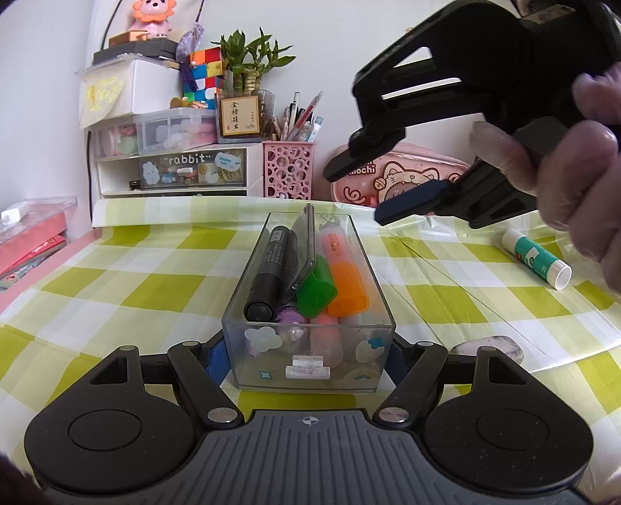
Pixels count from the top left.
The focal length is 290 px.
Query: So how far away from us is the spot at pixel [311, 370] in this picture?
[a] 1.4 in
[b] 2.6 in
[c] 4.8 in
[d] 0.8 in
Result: [c] 4.8 in
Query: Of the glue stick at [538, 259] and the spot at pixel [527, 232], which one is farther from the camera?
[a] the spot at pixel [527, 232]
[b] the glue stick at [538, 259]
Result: [a] the spot at pixel [527, 232]
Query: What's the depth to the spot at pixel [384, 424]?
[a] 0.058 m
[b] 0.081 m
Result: [a] 0.058 m
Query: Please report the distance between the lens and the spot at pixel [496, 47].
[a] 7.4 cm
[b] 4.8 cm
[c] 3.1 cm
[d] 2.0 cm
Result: [a] 7.4 cm
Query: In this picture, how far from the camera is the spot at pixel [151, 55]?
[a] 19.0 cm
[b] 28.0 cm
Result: [b] 28.0 cm
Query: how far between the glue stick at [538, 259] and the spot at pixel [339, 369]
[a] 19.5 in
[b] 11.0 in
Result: [b] 11.0 in
